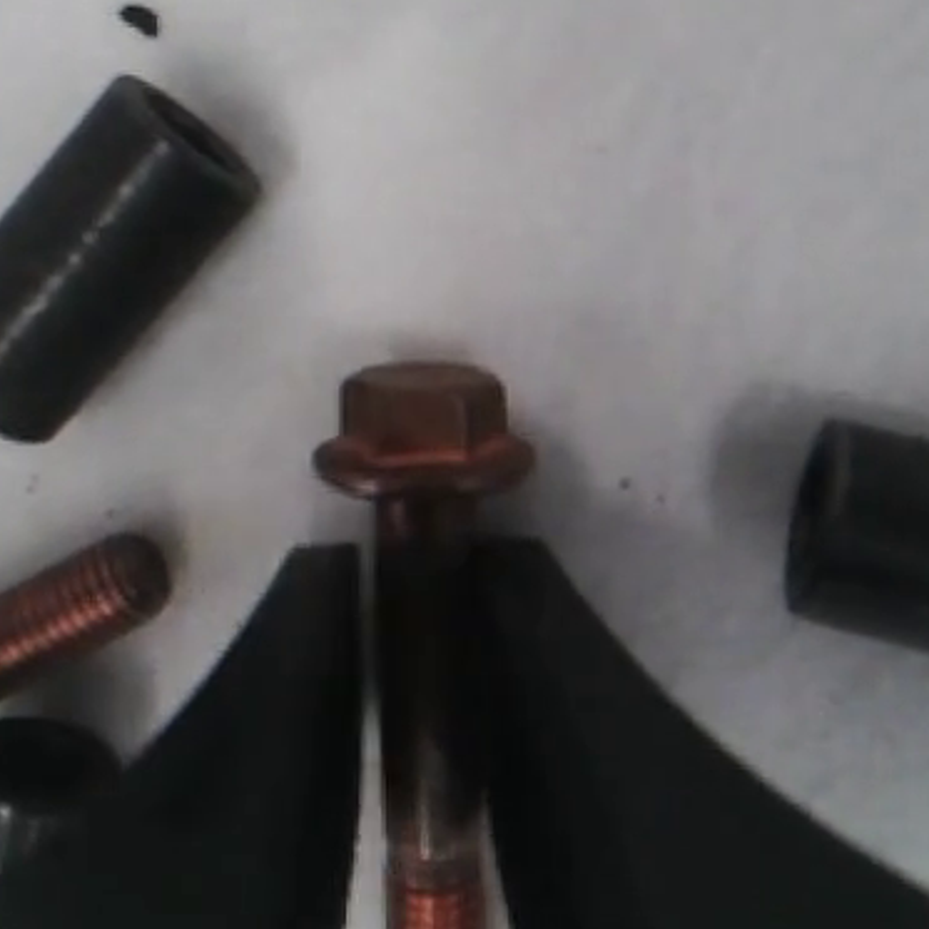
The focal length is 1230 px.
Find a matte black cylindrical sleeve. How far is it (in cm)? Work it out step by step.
Position in the image: (143, 193)
Edge pixels: (12, 207), (148, 324)
Apparent size = sqrt((148 - 12)^2 + (324 - 207)^2) = 179 px
Actual size ≈ 1.6 cm
Depth = focal length * actual size / apparent size = 1230 * 1.6 / 179 = 11.0 cm
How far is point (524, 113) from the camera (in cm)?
11.3
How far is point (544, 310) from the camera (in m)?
0.115
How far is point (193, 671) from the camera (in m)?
0.123
